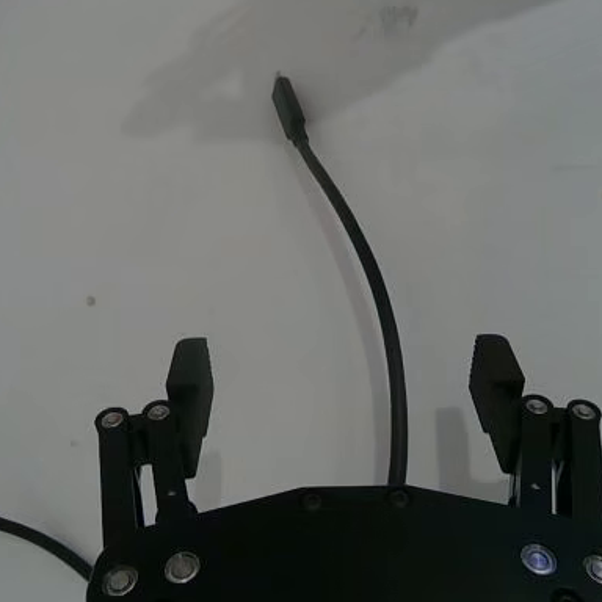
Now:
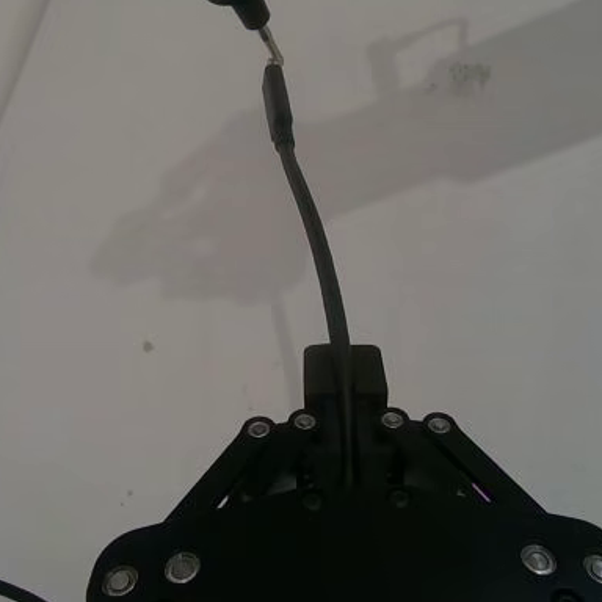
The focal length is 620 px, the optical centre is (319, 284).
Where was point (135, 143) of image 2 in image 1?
[79, 107]
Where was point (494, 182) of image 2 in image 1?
[420, 119]
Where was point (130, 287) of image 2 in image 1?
[72, 246]
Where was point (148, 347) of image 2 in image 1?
[90, 301]
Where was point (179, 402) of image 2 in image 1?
[117, 353]
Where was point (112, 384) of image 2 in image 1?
[53, 341]
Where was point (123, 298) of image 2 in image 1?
[64, 257]
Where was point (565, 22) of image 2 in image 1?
out of view
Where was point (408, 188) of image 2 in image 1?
[337, 130]
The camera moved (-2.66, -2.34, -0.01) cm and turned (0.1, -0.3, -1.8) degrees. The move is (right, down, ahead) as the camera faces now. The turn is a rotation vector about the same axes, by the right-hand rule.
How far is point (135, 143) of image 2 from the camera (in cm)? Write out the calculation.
In image 1: (79, 107)
Lens distortion: small
Without the rotation = (79, 107) rotated by (-0.1, 0.3, 1.8) degrees = (88, 101)
Disparity in x = 88 - 135 = -47 px
Pixels from centre = 88 - 319 = -231 px
Depth = (focal length * move right - pixels from centre * move ahead) / disparity = (620 * (-2.66) - (-231) * (-0.01)) / (-47) = (-1649.2 - 2.31) / (-47) = -1651.51 / (-47) = 35.1 cm
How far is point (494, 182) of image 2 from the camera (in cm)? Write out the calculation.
In image 1: (420, 119)
Lens distortion: small
Without the rotation = (420, 119) rotated by (-0.1, 0.3, 1.8) degrees = (428, 123)
Disparity in x = 428 - 494 = -66 px
Pixels from centre = 428 - 319 = 109 px
Depth = (focal length * move right - pixels from centre * move ahead) / disparity = (620 * (-2.66) - 109 * (-0.01)) / (-66) = (-1649.2 - (-1.09)) / (-66) = -1648.11 / (-66) = 25.0 cm
